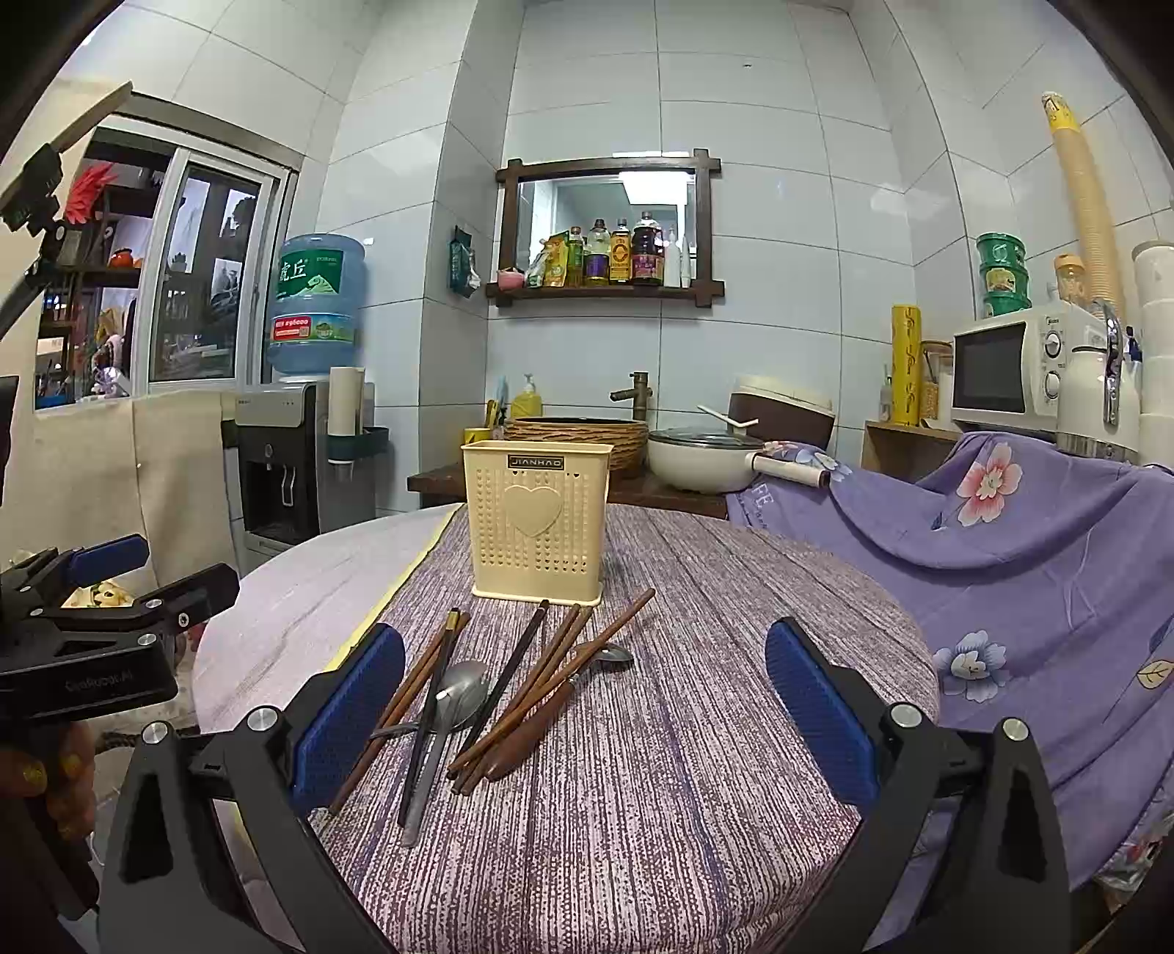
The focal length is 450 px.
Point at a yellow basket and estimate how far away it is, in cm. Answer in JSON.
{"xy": [536, 494], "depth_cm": 41.9}
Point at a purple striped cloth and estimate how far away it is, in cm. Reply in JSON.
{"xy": [674, 816], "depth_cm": 18.5}
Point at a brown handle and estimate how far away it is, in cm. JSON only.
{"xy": [523, 740], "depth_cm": 23.3}
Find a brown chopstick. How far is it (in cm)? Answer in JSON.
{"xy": [593, 647], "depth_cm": 32.0}
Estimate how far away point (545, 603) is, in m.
0.431
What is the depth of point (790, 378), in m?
1.287
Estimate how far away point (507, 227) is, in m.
1.358
